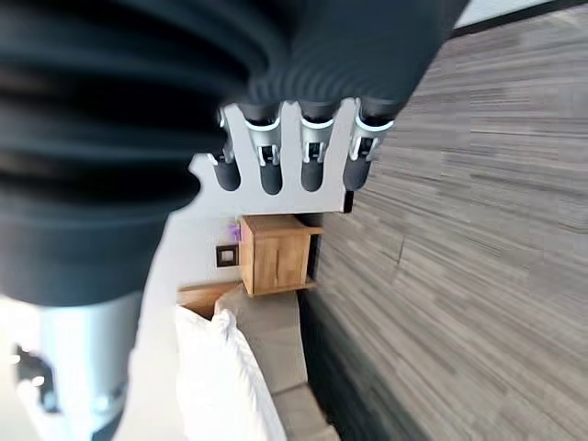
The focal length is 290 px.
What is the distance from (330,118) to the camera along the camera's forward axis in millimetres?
130

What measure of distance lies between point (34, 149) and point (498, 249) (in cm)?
89.0

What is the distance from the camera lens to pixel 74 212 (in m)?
0.08

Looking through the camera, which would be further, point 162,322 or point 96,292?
point 162,322

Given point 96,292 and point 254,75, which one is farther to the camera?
point 96,292

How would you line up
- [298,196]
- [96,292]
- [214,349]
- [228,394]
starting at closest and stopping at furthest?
[96,292], [298,196], [228,394], [214,349]

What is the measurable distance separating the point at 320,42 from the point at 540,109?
817 mm

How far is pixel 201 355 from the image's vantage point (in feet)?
5.00

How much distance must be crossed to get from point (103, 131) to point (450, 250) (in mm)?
939

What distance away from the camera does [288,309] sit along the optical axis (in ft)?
4.82

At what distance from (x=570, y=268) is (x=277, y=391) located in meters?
0.95

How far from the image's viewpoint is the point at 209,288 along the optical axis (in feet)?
5.28

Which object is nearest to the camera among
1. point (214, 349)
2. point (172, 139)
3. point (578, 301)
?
point (172, 139)

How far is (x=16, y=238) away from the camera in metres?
0.09

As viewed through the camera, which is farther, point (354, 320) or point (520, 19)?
point (354, 320)

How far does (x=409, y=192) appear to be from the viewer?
3.116 ft

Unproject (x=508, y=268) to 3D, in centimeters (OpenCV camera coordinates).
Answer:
(55.5, 8.3, 70.7)

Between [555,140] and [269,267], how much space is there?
1.08m

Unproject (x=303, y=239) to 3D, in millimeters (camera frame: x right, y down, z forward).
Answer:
(115, 23, 1408)

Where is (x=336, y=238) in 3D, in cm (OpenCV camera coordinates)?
(25.8, 1.8, 131.9)

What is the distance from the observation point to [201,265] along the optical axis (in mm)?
1576

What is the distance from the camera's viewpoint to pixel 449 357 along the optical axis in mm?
864

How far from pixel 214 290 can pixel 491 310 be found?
1.26 metres
